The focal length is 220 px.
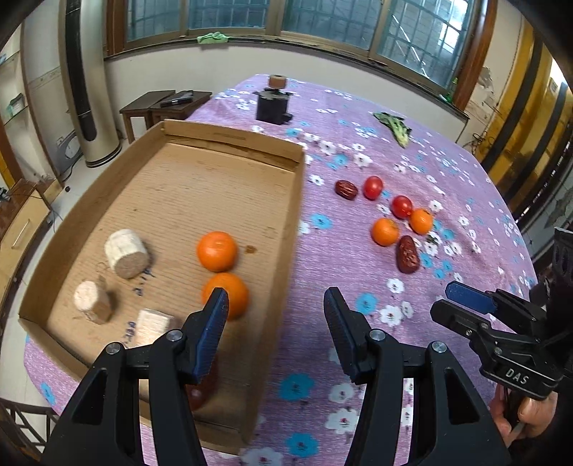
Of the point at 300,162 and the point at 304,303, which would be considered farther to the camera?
the point at 300,162

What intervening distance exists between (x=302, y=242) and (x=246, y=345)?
0.114 meters

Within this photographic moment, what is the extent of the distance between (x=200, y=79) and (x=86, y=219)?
147.9cm

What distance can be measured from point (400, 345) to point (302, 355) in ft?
0.342

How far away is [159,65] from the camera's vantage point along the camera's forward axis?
3.493 ft

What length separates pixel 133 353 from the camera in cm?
6.5

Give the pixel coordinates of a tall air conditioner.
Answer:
(84,90)

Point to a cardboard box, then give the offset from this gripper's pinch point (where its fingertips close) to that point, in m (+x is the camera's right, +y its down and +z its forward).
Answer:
[295, 215], offset (0.019, -0.053, 0.071)

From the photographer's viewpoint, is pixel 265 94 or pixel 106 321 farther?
pixel 265 94

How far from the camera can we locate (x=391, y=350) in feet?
0.211

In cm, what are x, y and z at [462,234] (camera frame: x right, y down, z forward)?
(27.8, -0.1, 24.1)

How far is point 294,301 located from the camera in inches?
7.12

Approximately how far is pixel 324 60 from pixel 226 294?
4.593ft

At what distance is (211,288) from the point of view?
147 mm

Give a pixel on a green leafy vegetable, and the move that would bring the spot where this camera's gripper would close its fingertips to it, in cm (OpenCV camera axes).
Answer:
(394, 127), offset (29.6, -30.2, 31.4)

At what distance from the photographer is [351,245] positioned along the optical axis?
0.742 ft

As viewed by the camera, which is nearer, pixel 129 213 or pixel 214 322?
pixel 214 322

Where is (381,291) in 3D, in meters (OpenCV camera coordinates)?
(0.105, 0.056, 0.197)

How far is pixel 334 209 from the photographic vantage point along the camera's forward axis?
256 millimetres

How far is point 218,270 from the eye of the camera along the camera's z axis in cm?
17.2
